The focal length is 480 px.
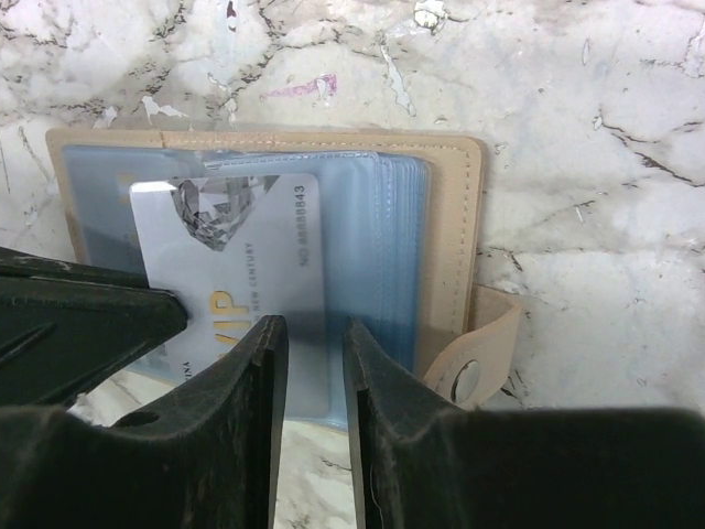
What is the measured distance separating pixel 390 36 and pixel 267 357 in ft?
0.29

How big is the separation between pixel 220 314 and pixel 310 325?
3.0cm

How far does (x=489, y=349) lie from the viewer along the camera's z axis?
0.13 metres

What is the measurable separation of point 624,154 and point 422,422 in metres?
0.08

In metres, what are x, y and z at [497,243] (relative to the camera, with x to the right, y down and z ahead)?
(0.039, -0.006, 0.131)

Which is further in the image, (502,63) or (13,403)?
(13,403)

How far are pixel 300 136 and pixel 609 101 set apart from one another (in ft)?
0.27

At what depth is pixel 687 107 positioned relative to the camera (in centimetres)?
10.6

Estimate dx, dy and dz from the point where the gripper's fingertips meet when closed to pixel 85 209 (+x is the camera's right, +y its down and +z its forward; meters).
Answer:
(-0.089, -0.040, 0.027)

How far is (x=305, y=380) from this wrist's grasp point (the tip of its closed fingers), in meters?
0.02

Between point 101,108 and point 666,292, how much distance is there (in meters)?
0.19

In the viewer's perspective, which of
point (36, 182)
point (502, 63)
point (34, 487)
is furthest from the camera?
point (36, 182)

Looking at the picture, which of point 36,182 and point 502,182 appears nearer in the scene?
point 502,182

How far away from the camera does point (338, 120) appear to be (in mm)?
139

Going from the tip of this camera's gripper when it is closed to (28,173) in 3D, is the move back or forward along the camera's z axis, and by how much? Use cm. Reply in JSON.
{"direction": "forward", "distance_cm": 5.4}

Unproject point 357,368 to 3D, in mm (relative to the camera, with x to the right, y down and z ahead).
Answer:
(1, 22, 101)

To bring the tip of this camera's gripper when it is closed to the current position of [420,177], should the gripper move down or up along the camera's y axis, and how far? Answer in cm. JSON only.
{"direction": "up", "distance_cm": 4.2}

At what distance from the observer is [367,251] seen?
0.14 m

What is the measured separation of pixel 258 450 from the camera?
0.10 m

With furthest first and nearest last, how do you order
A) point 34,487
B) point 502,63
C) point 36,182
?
point 36,182 → point 502,63 → point 34,487

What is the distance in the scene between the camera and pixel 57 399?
142 mm

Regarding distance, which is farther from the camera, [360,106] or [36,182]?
[36,182]

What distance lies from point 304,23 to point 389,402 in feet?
0.35

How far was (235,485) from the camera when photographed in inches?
2.95

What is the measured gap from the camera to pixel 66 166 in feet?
0.57

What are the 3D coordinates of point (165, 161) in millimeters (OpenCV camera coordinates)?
(-61, -34, 153)

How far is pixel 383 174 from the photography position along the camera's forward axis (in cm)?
12.8
